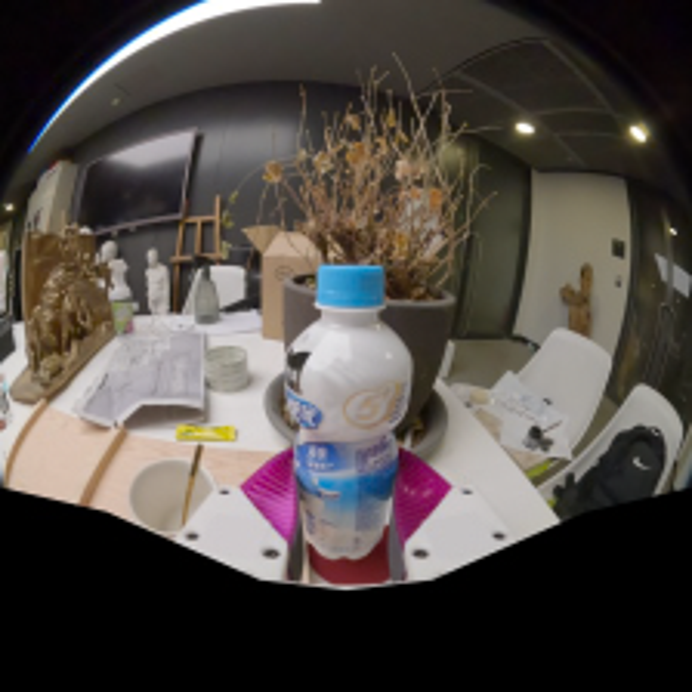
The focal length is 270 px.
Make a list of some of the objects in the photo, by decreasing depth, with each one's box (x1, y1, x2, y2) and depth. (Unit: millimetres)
- white figurine: [145, 247, 170, 315], 1744 mm
- white chair: [182, 266, 247, 315], 1569 mm
- gray glass bottle: [195, 266, 219, 324], 715 mm
- cardboard box: [244, 226, 321, 340], 601 mm
- white cup: [204, 346, 250, 392], 420 mm
- yellow packet: [176, 423, 238, 442], 310 mm
- white cup: [130, 460, 216, 538], 170 mm

